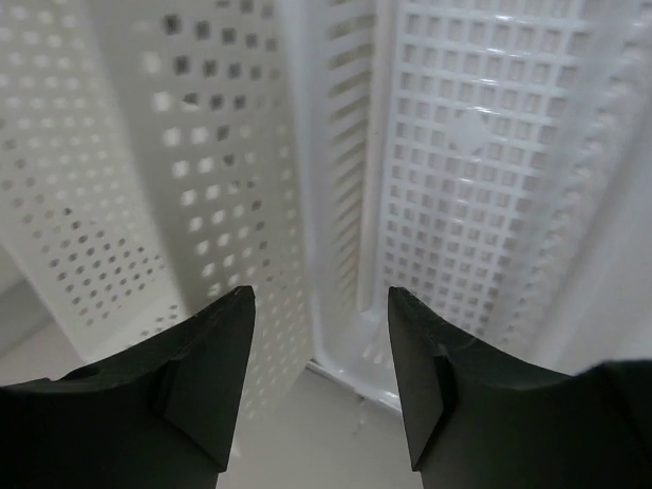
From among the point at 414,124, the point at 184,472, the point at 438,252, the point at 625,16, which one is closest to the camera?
the point at 184,472

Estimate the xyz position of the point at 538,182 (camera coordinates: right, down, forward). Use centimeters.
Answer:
(7.6, -2.2, 14.6)

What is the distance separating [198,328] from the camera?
103 mm

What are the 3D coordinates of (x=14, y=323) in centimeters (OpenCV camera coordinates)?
(-34.4, 8.7, 45.6)

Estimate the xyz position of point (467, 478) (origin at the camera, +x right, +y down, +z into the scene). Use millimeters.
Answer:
(24, 39, 67)

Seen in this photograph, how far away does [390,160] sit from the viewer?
0.172 m

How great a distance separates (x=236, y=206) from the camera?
0.131 metres

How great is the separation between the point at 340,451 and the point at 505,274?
0.277 m

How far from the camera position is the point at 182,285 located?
0.121 metres

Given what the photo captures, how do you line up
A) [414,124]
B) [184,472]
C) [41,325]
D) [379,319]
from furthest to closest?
1. [41,325]
2. [379,319]
3. [414,124]
4. [184,472]

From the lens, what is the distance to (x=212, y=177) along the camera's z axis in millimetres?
119

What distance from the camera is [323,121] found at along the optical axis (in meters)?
0.145

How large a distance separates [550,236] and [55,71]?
0.222 meters

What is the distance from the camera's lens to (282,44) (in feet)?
0.408

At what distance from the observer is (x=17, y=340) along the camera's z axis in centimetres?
46.6

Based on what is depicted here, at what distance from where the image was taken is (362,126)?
166 millimetres

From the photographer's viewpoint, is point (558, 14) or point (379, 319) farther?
point (379, 319)

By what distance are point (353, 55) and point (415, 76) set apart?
0.93 inches

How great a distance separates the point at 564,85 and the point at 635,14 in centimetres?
2.3

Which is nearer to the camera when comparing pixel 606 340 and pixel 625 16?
pixel 625 16

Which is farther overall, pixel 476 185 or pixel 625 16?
pixel 476 185

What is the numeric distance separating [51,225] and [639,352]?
279 millimetres

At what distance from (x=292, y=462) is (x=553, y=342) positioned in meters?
0.275
